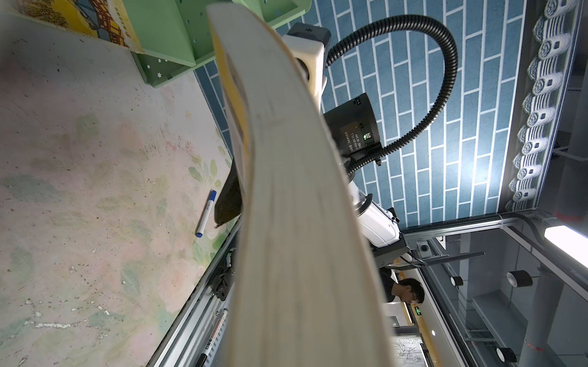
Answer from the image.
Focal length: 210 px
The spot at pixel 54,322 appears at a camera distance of 243 millimetres.
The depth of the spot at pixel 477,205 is 715 millimetres.
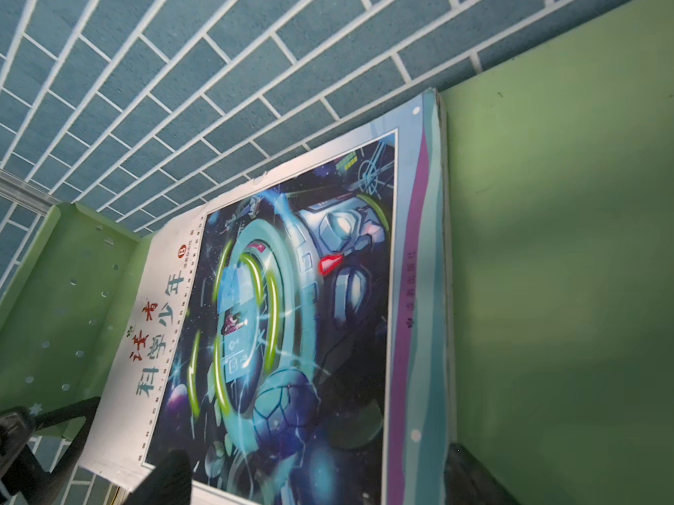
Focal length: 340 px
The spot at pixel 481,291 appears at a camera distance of 127 millimetres.
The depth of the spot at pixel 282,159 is 495 millimetres.
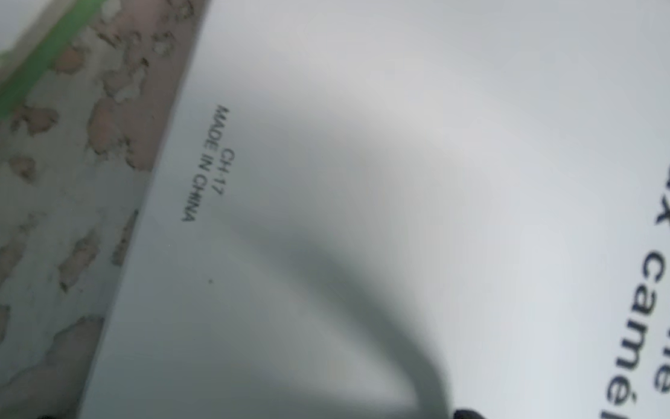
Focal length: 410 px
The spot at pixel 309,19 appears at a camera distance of 89 millimetres.
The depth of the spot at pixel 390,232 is 100 millimetres.
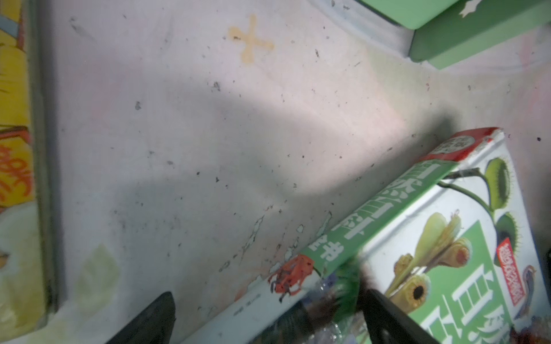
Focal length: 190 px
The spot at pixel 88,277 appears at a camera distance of 87 millimetres.
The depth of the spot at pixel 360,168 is 123 millimetres.
